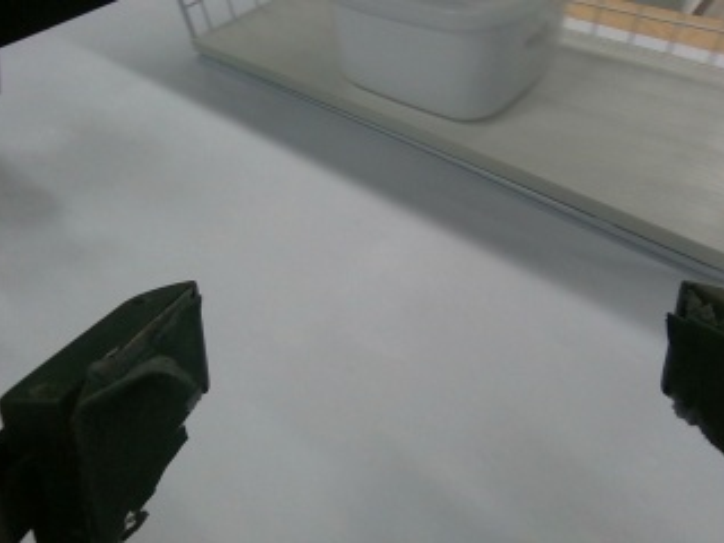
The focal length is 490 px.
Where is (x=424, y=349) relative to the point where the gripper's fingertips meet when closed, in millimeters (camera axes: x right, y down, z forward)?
(11, 26, 93)

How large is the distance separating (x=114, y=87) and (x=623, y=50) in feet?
1.190

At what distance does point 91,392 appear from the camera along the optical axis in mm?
63

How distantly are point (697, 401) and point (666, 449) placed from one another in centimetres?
10.8

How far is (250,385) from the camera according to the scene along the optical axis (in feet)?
0.671

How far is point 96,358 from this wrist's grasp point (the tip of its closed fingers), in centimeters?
6.8

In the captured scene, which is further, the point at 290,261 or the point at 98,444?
the point at 290,261

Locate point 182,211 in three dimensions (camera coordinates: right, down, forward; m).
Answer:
(-0.100, -0.033, 0.280)

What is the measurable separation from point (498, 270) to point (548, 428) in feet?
0.250

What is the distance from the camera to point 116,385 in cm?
6.6

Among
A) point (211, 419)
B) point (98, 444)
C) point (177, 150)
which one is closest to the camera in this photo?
point (98, 444)

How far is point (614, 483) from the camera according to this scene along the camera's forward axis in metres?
0.162

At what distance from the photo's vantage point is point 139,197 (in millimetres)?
292

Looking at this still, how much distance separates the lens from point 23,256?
27.1 centimetres

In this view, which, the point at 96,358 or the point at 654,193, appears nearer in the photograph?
the point at 96,358

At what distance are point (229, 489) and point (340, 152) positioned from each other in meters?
0.193

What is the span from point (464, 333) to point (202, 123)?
235 millimetres

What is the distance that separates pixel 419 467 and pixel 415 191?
146 mm

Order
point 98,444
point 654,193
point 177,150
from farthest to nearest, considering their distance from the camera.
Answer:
point 177,150
point 654,193
point 98,444

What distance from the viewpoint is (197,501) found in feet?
0.583

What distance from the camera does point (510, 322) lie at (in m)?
0.207

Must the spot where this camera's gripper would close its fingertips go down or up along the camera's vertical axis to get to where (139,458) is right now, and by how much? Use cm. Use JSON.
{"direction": "down", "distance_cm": 2.0}

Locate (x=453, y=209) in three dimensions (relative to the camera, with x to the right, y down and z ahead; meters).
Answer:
(0.048, -0.032, 0.254)

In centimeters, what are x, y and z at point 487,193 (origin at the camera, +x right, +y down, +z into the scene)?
(6.7, -4.1, 25.8)

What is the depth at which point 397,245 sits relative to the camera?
0.797 ft

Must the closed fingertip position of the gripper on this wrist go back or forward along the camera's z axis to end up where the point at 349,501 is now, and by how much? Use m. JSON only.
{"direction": "forward", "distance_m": 0.059}

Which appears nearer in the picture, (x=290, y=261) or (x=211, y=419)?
(x=211, y=419)
